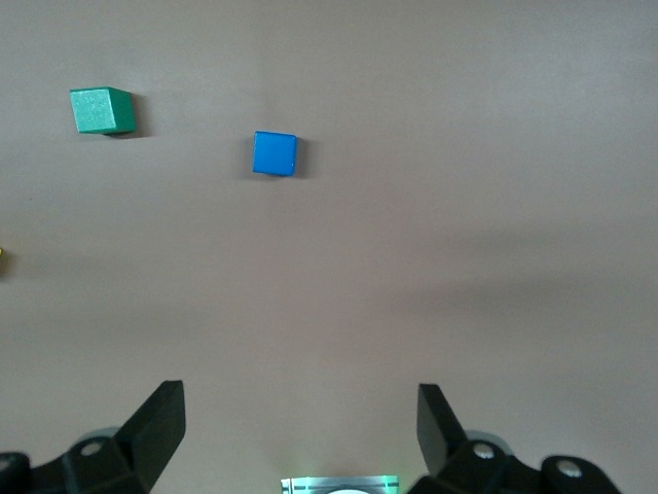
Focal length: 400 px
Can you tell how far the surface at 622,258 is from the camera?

22.3 inches

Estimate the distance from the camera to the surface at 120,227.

21.8 inches

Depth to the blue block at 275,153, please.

19.1 inches

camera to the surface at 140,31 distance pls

19.5 inches

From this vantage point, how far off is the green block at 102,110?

18.5 inches

